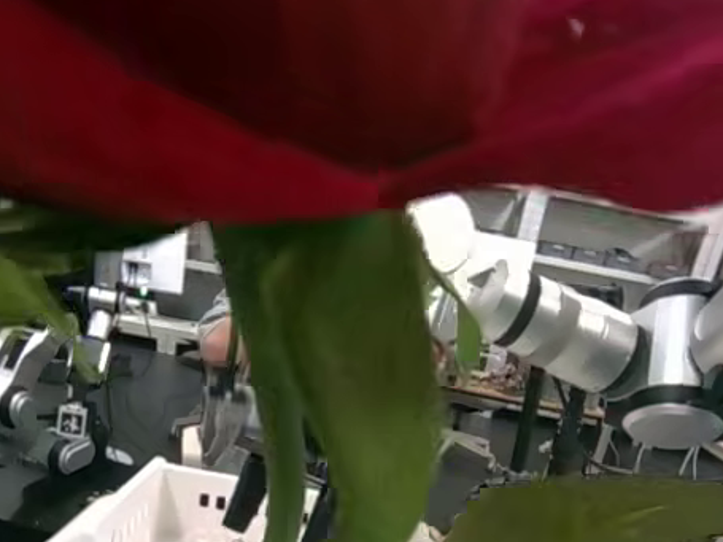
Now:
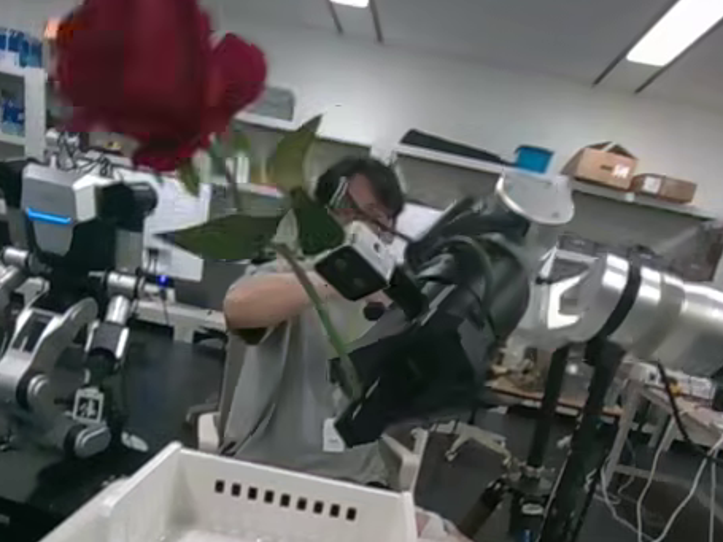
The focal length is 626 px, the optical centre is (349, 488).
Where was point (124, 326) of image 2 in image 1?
[106, 340]
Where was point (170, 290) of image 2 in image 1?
[152, 302]
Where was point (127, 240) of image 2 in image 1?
[107, 257]
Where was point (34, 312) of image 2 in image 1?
[14, 329]
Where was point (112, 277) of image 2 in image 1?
[92, 292]
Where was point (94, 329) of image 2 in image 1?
[76, 344]
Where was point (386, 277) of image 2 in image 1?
moved
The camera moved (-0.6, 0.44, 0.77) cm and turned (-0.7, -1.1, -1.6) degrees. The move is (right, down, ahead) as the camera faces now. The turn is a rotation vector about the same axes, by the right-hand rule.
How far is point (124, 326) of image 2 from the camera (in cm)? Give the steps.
Same point in image 1: (106, 340)
Lens distortion: small
Without the rotation = (106, 340) rotated by (0.7, 1.1, 1.6) degrees = (123, 326)
Shift in x = 123 − 124 = -1 px, too small to triangulate
Estimated depth ≈ 205.1 cm
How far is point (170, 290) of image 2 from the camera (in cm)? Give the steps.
Same point in image 1: (152, 302)
Lens distortion: small
Without the rotation = (152, 302) rotated by (0.7, 1.1, 1.6) degrees = (170, 289)
Shift in y = 289 − 290 = -1 px, too small to triangulate
Estimated depth ≈ 326.4 cm
